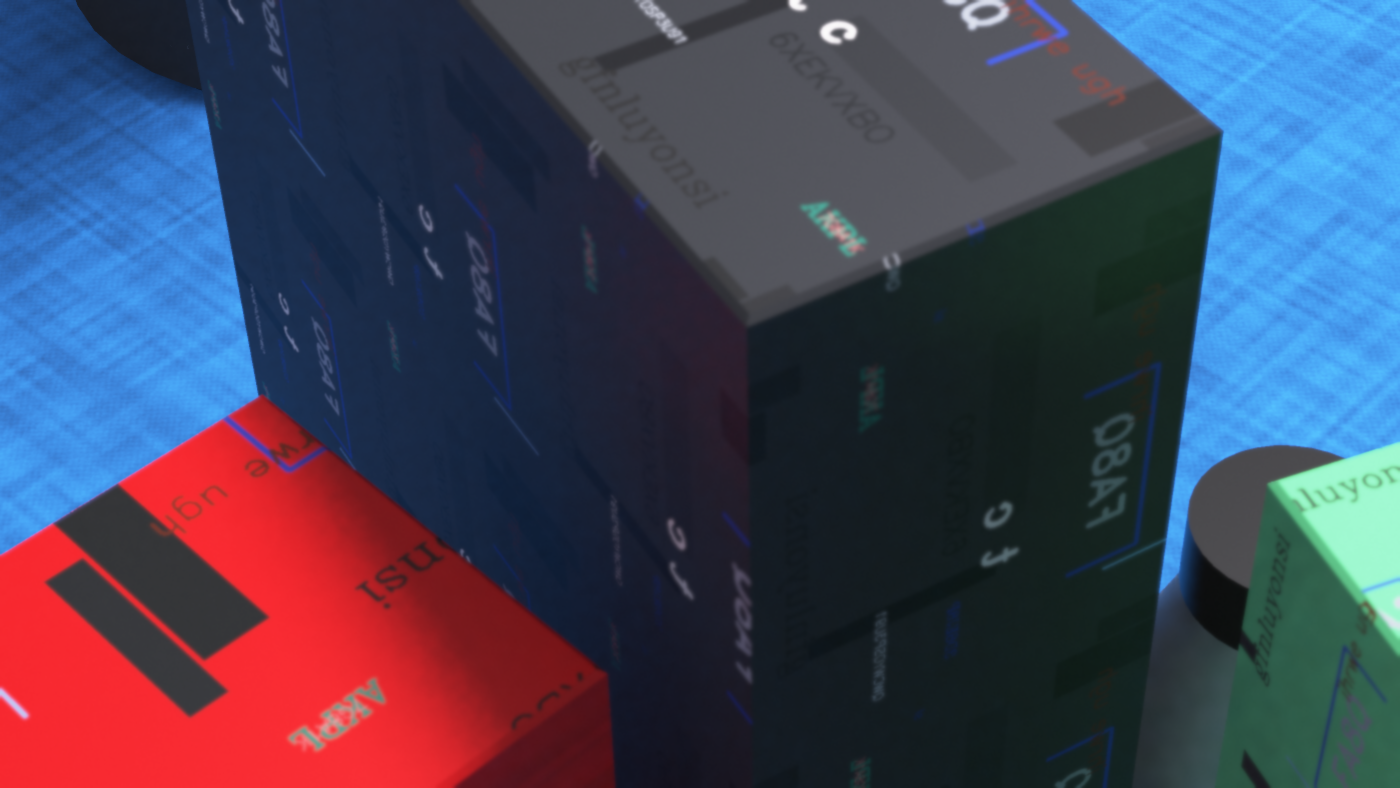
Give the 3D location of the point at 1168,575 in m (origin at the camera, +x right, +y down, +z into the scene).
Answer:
(0.092, 0.035, 0.542)

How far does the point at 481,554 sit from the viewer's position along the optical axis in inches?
15.22

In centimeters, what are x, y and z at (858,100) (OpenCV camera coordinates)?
(1.7, -3.1, 29.3)

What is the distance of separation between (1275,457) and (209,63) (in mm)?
169

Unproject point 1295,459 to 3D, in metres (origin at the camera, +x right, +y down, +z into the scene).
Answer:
(0.085, 0.009, 0.395)

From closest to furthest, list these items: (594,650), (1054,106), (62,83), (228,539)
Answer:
(1054,106) → (228,539) → (594,650) → (62,83)

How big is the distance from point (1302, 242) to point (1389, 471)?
0.318 metres

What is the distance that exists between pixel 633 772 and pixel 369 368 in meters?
0.079

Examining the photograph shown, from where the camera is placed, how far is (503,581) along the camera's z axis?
0.382 metres

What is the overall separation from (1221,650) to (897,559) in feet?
0.326

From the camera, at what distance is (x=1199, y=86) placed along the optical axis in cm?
65.2

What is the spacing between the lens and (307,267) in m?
0.414

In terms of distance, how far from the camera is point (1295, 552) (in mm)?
300

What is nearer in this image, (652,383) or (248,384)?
(652,383)

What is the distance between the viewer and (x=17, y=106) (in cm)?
65.7

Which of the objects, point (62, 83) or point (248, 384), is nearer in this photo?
point (248, 384)

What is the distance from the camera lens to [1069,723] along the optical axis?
34.8 centimetres

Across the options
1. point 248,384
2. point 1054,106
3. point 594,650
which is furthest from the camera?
point 248,384

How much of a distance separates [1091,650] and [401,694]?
0.089 meters

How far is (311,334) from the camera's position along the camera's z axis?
42.7 centimetres

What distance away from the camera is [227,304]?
605mm

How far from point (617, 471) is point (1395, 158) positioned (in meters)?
0.359
